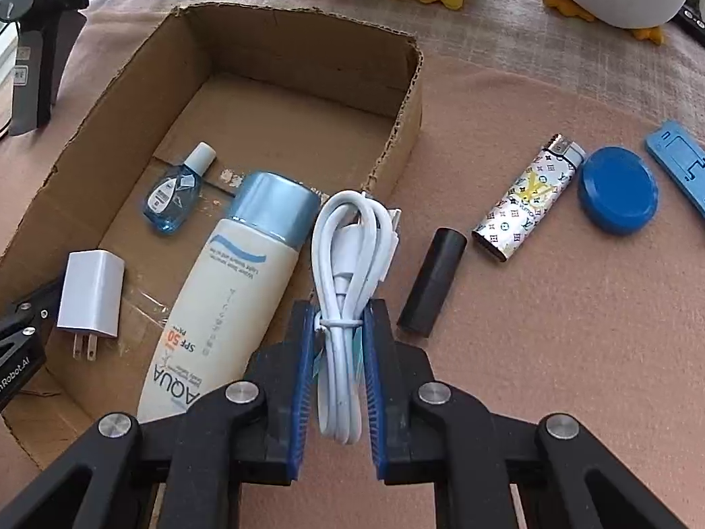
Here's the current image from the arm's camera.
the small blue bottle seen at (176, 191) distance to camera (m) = 0.22
